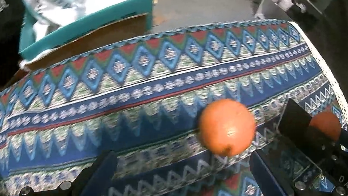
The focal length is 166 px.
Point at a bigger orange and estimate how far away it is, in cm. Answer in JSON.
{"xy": [227, 127], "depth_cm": 15.4}
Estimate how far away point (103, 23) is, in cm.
30.9
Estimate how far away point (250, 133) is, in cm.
15.6
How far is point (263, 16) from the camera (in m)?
0.910
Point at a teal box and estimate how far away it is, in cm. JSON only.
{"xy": [89, 29], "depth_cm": 29.7}
